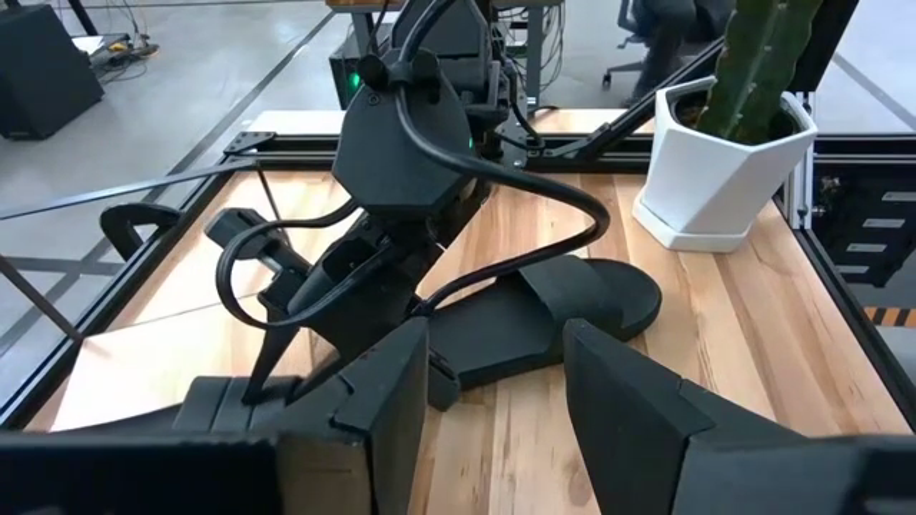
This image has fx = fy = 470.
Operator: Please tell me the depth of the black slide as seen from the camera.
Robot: About 41.3 cm.
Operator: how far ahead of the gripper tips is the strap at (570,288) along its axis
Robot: About 27.0 cm.
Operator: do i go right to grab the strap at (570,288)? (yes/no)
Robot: Yes.
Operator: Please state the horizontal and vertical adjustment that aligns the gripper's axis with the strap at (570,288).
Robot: 8.2 cm right / 10.2 cm down.
